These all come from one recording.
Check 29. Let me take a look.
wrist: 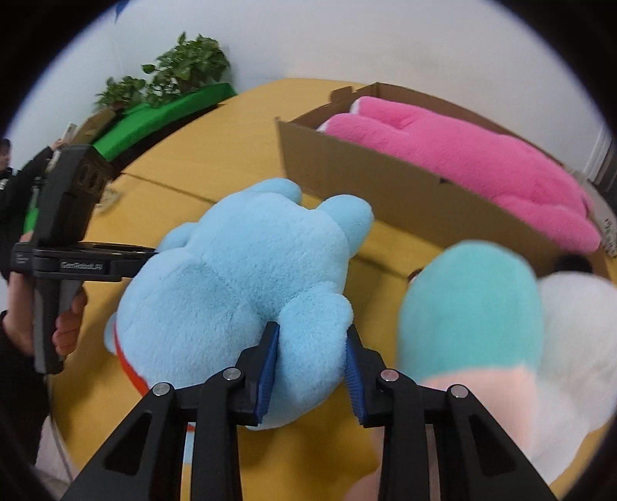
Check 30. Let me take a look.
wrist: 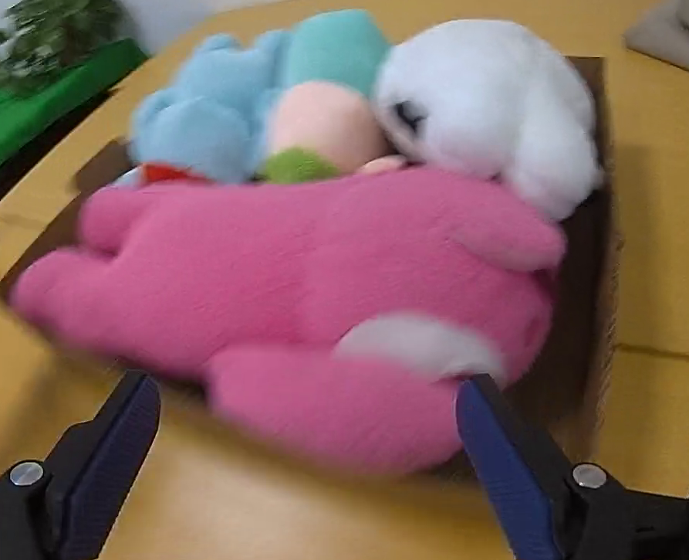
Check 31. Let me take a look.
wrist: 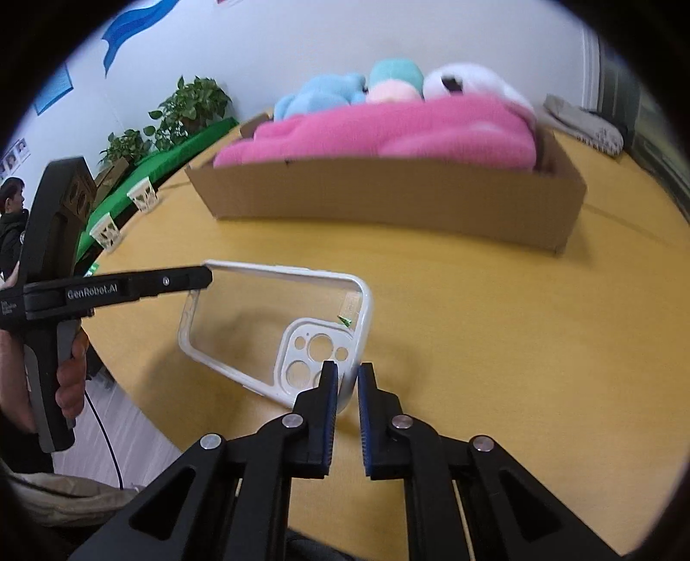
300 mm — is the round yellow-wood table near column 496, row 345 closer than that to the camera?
Yes.
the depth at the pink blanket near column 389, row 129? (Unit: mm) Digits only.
218
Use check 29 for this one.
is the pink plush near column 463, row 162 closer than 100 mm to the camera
No.
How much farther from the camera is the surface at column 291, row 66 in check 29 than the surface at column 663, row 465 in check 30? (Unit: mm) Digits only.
527
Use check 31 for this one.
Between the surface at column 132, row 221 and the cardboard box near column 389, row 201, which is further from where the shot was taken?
surface at column 132, row 221
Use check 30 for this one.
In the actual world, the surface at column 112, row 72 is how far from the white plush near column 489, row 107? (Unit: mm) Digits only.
1367
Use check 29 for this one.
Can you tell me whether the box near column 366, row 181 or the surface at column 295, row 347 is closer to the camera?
surface at column 295, row 347
